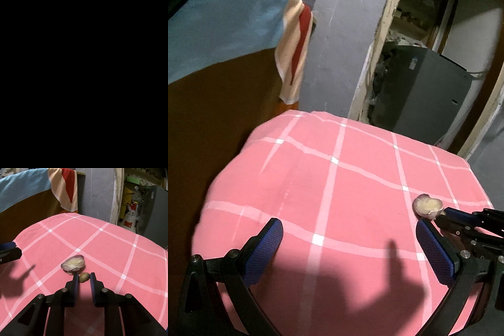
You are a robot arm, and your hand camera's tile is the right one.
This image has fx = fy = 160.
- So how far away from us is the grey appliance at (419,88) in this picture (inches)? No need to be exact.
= 32
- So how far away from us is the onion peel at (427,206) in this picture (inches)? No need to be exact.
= 7
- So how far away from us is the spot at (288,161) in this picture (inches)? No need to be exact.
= 6
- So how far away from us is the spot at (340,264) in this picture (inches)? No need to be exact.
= 4
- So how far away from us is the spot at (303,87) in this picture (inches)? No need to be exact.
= 21
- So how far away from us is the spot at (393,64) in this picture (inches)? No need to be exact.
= 42
